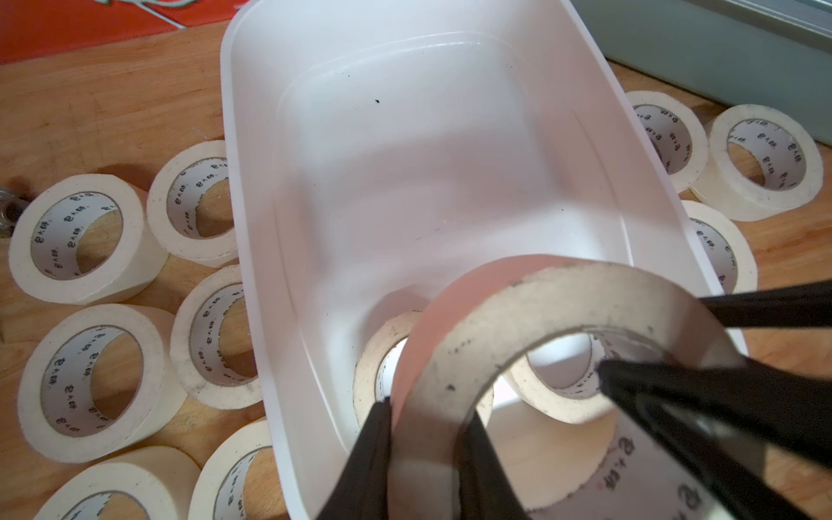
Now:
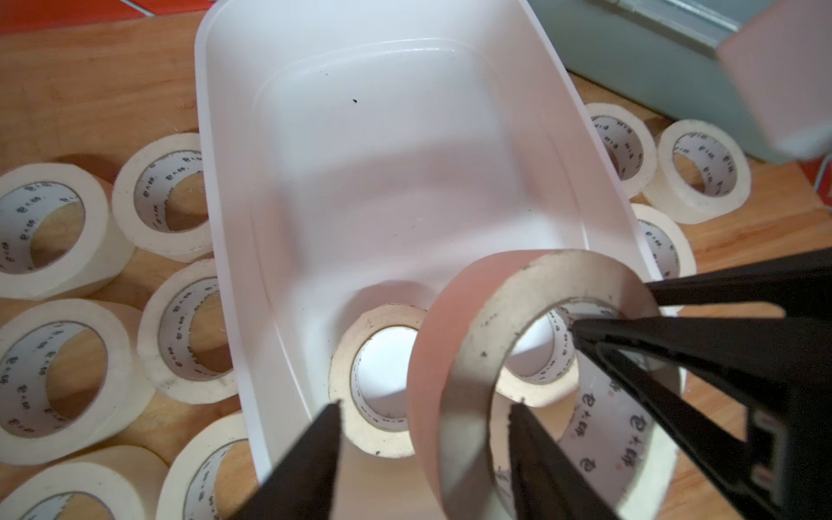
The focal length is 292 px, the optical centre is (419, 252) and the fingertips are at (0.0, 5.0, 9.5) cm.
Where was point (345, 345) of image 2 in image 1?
[369, 353]
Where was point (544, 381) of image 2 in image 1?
[581, 395]
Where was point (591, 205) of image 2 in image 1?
[632, 199]
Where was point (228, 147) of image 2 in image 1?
[252, 151]
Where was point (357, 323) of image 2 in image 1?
[382, 330]
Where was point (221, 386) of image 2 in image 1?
[248, 392]
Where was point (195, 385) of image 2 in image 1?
[223, 390]
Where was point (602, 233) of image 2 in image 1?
[646, 231]
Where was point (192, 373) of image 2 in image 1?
[221, 378]
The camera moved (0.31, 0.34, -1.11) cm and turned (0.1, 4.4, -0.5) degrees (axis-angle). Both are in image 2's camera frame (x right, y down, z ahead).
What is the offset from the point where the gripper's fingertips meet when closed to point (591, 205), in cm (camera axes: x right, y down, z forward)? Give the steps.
Match in image 1: (632, 199)
Lens distortion: small
With the camera's turn undone = (632, 199) rotated by (-0.1, -4.4, 0.5) degrees = (600, 204)
Shift in x = 600 - 591 = 9 px, too small to triangulate
Depth: about 28.5 cm
Right of the camera: about 16.8 cm
Down from the camera: about -4.3 cm
Offset = (right, down, depth) - fingertips = (16.8, -4.3, 28.5) - (0.0, 5.0, 9.5) = (16.8, -9.3, 19.0) cm
Between the fingers? no
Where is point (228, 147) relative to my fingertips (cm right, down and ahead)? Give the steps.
Match in image 1: (252, 151)
Lens distortion: small
With the camera's turn undone = (252, 151) rotated by (-0.1, -4.4, 0.5) degrees = (222, 145)
Shift in x = 222 - 228 = -6 px, too small to triangulate
Depth: about 25.2 cm
Right of the camera: about -16.6 cm
Down from the camera: about -8.5 cm
Offset = (right, down, depth) - fingertips = (-16.6, -8.5, 25.2) - (0.0, 5.0, 9.5) = (-16.6, -13.5, 15.7) cm
Between the fingers? no
